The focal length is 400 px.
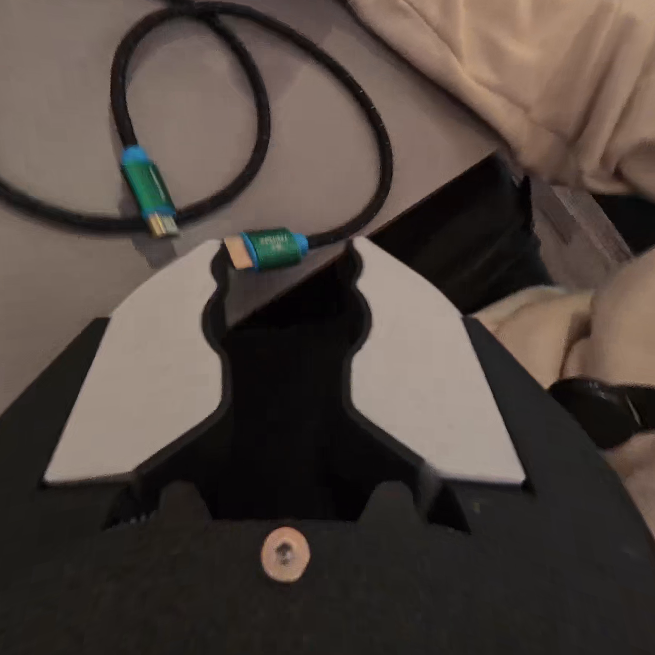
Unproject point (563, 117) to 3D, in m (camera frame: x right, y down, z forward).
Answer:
(0.176, -0.160, 0.301)

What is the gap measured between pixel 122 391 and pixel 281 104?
21.3 cm

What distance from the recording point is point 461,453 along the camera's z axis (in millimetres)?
70

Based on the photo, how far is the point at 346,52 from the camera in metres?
0.262

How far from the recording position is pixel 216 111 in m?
0.206

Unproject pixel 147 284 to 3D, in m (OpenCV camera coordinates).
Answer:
(-0.046, -0.012, 0.099)

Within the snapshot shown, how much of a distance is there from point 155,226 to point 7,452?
0.388 feet

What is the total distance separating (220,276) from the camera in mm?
119

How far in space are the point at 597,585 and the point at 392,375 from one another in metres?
0.038

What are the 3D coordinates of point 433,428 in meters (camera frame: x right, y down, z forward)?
(0.017, 0.016, 0.073)

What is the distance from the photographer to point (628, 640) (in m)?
0.054

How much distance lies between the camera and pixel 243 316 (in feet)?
0.618

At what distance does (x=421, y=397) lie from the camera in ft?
0.255

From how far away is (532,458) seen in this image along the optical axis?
0.070 meters

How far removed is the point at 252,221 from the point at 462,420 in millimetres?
158

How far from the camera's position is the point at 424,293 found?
0.102 m
